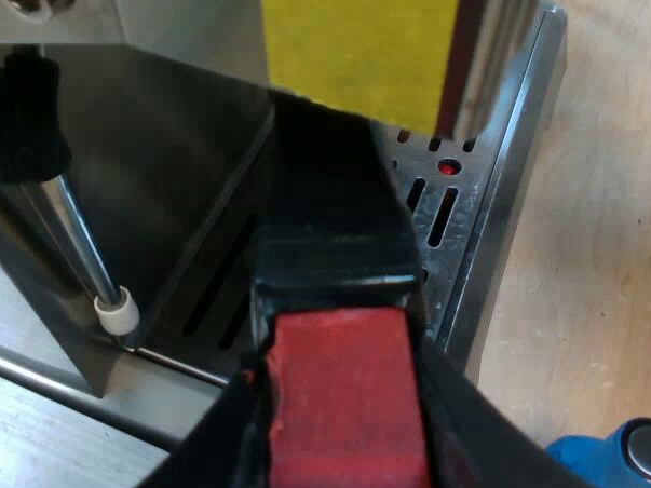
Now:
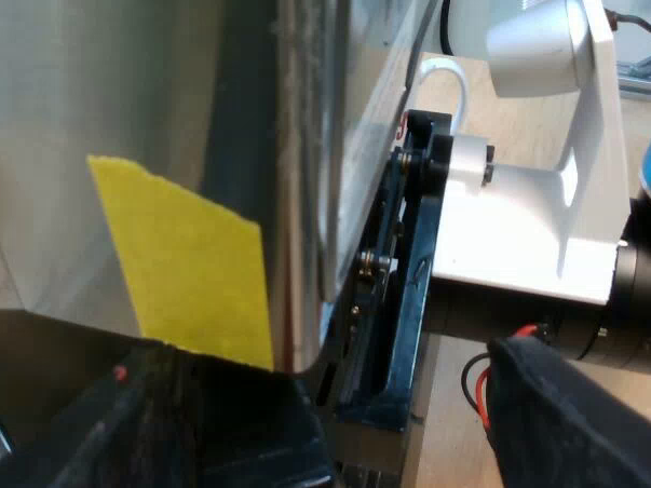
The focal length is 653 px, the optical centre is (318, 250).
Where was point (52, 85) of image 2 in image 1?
out of view
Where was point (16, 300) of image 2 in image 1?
[116, 30]
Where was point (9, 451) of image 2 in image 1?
[88, 244]
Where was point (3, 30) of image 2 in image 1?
out of view
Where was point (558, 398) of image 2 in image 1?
on the gripper
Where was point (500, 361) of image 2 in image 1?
on the gripper
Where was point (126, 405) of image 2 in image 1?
on the gripper
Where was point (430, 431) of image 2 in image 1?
[504, 276]
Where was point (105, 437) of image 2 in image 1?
on the gripper
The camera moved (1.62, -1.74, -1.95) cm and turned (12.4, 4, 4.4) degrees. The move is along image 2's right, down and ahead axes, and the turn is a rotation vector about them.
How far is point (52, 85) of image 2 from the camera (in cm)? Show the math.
Same point in image 1: out of view, so can't triangulate
Estimated depth ≈ 9.1 cm
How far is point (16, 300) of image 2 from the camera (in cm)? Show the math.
Same point in image 1: (116, 30)
Lens distortion: small
Corrected for the turn = (116, 30) rotated by (-12.4, -4, -4.4) degrees = (64, 193)
Parallax in y = 193 − 300 = -107 px
Pixels from centre = 193 − 250 = -57 px
Depth = (focal length × move down − pixels from centre × move ahead) / parallax = (653 × (-1.74) − (-57) × (-1.95)) / (-107) = (-1136.22 − 111.15) / (-107) = -1247.37 / (-107) = 11.7 cm
